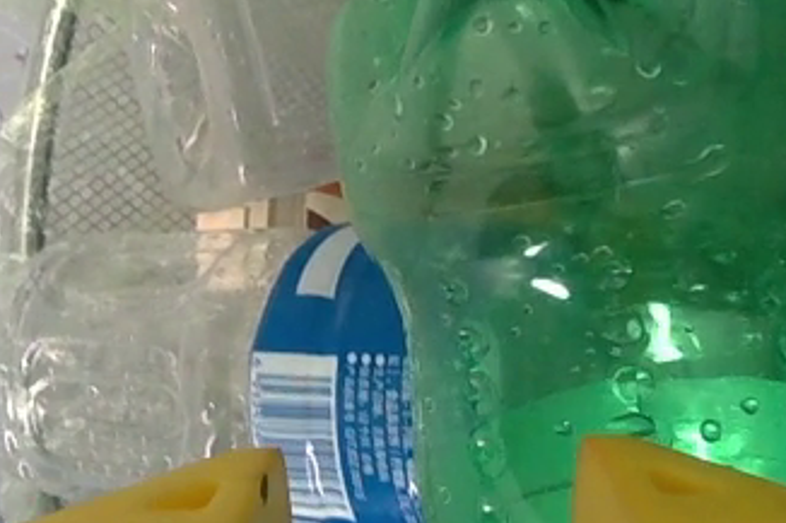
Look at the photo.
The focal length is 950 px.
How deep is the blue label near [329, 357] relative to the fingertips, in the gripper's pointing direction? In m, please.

0.061 m or so.

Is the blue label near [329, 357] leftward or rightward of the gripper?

From what I can see, left.

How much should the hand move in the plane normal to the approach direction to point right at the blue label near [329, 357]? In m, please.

Go 0.017 m to the left and 0.033 m down.

